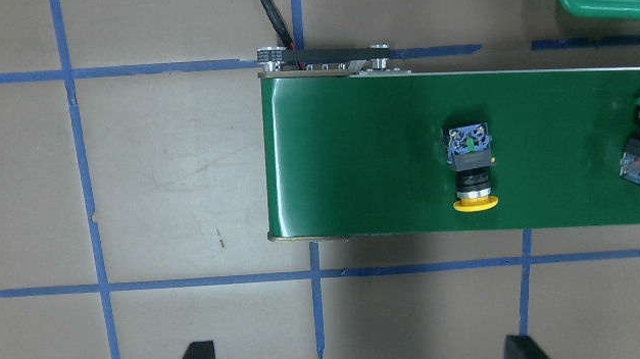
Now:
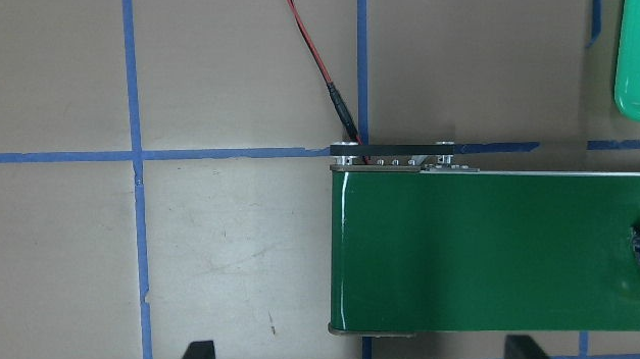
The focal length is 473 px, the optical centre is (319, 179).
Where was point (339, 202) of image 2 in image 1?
[269, 110]
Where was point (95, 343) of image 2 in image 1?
[49, 263]
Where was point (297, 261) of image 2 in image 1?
[240, 176]
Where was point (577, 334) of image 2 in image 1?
[520, 233]
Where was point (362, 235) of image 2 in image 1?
[294, 143]
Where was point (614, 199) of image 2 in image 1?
[549, 96]
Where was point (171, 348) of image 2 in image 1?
[125, 265]
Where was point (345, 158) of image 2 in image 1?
[273, 64]
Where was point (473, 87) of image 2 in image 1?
out of view
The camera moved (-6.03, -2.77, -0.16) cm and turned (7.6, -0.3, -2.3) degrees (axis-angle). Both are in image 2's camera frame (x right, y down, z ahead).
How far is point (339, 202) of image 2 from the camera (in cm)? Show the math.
Match in image 1: (269, 110)
Lens distortion: small
With the camera's turn undone = (269, 110) rotated by (-7.6, 0.3, 2.3) degrees = (274, 171)
Shift in x = 274 − 339 = -65 px
Pixels from centre = 274 − 319 = -45 px
Depth = (focal length × move right − pixels from centre × move ahead) / shift = (473 × (-6.03) − (-45) × (-0.16)) / (-65) = (-2852.19 − 7.2) / (-65) = -2859.39 / (-65) = 44.0 cm
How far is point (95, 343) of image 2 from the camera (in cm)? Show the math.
Match in image 1: (49, 263)
Lens distortion: small
With the camera's turn undone = (49, 263) rotated by (-7.6, 0.3, 2.3) degrees = (39, 318)
Shift in x = 39 − 95 = -56 px
Pixels from centre = 39 − 319 = -280 px
Depth = (focal length × move right − pixels from centre × move ahead) / shift = (473 × (-6.03) − (-280) × (-0.16)) / (-56) = (-2852.19 − 44.8) / (-56) = -2896.99 / (-56) = 51.7 cm
